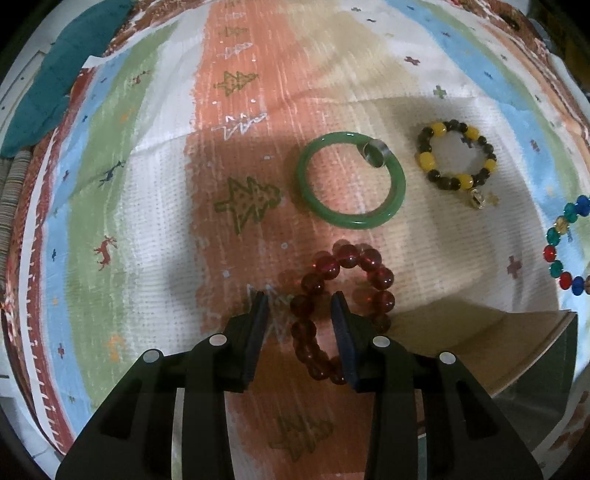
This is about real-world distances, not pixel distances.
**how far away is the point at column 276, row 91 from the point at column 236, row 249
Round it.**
I get 14 centimeters.

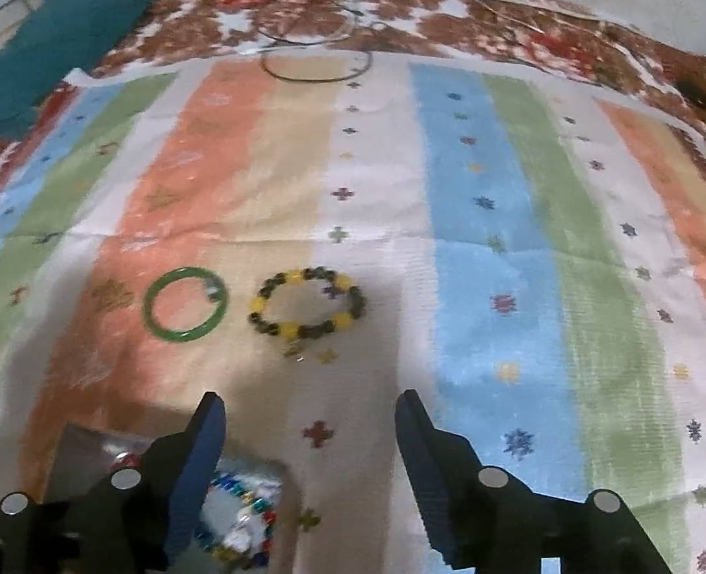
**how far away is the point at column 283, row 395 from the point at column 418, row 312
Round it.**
I get 12 centimeters.

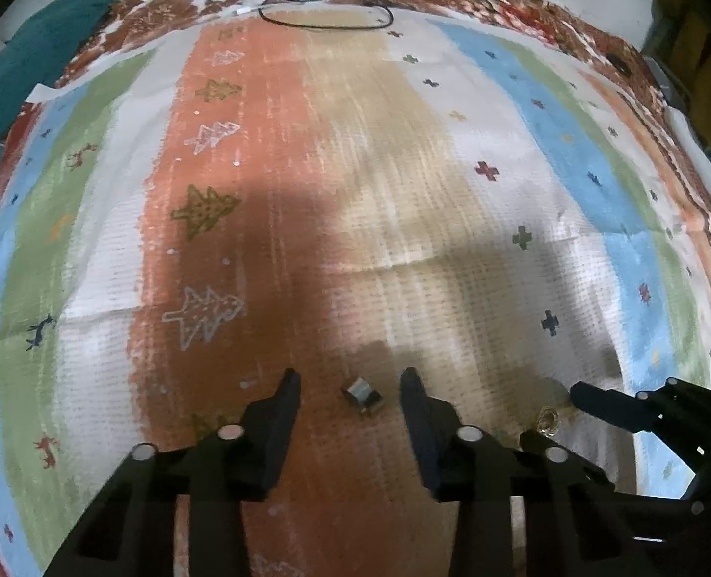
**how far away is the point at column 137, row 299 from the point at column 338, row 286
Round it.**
I get 11 centimeters.

